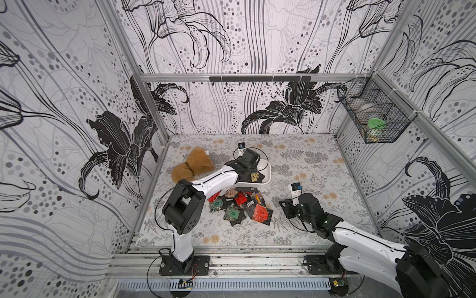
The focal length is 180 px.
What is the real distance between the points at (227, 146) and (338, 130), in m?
0.76
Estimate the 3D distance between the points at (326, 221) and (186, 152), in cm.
87.0
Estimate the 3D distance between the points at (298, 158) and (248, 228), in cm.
51.9
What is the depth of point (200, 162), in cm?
97.2
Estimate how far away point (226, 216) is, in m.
0.88
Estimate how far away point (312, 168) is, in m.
1.07
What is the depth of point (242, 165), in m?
0.72
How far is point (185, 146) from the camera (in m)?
1.19
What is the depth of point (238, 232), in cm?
84.3
